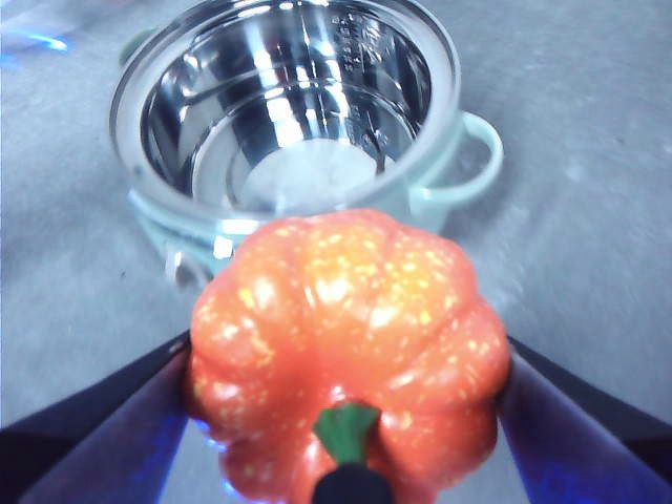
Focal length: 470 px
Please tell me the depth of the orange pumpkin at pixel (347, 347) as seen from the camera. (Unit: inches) I'd say 3.7 inches.
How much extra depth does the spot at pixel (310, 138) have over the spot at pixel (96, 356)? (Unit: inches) It's 3.1 inches farther away.
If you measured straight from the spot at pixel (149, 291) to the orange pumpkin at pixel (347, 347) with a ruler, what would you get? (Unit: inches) approx 14.1 inches
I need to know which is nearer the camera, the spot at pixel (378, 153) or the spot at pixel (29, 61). The spot at pixel (378, 153) is closer to the camera.
